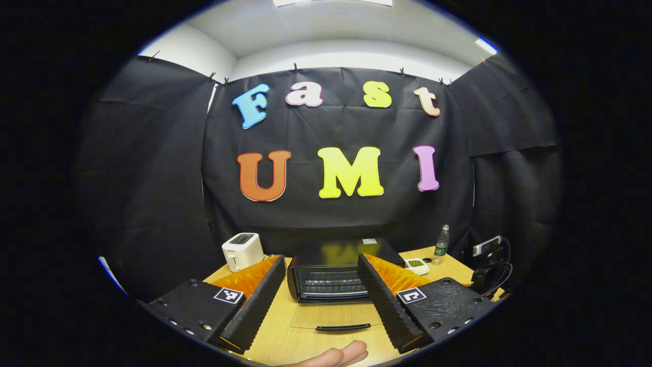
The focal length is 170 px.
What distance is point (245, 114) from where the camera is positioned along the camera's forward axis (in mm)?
813

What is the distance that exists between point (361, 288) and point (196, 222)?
865 millimetres

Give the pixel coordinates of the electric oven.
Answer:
[334,273]

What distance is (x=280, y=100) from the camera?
31.86 inches

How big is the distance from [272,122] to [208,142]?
425 millimetres

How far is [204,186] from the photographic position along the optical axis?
77.9 centimetres

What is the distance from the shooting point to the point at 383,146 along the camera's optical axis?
2.644 ft

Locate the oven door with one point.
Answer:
(336, 318)

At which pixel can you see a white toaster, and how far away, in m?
[242,251], 0.516 m

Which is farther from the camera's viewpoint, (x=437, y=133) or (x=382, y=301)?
(x=437, y=133)

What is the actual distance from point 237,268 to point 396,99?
4.265 feet

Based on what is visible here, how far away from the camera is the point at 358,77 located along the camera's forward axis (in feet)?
2.628

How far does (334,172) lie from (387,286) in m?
0.735

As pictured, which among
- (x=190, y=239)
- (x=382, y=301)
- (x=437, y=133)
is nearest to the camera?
(x=382, y=301)

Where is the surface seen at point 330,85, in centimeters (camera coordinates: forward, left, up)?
(80.6, -4.0, 69.0)

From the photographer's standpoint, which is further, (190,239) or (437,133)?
(437,133)

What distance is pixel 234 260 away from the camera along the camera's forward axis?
51.1cm

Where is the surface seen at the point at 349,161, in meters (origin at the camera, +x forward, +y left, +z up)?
(0.813, -0.132, 0.144)

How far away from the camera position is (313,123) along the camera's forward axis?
0.809m

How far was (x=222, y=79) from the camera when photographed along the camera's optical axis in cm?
79.9

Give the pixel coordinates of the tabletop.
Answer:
(278, 336)
